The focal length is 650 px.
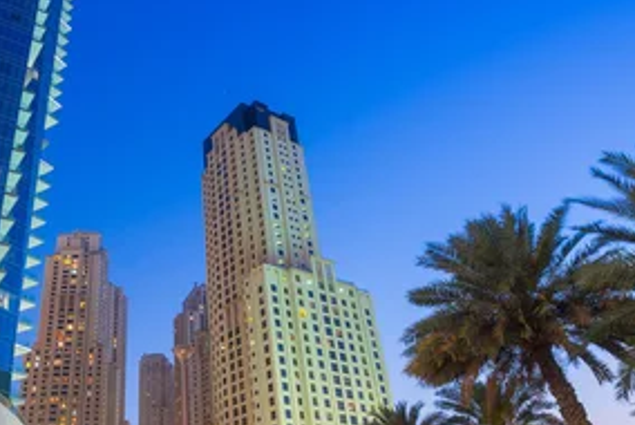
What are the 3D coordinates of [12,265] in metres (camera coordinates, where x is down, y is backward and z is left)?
(5.68, -66.13, 32.89)

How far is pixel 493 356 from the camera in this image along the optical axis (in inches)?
916

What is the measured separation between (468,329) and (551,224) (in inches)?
177

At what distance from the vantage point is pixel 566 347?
2282 centimetres

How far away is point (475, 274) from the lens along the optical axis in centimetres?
2316

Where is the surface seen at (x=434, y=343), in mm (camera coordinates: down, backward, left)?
(4293, -23601, -3715)

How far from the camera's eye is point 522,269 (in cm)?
2304

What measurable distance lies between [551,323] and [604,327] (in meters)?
1.48

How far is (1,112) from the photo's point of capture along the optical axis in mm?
67959

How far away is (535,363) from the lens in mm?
24627

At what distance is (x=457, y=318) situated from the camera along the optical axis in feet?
76.2

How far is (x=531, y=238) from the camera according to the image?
79.2 ft

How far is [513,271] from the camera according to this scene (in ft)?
74.0

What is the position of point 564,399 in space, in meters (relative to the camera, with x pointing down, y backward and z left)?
(5.84, -23.39, -7.61)

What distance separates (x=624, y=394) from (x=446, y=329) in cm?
593

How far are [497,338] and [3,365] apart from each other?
190ft
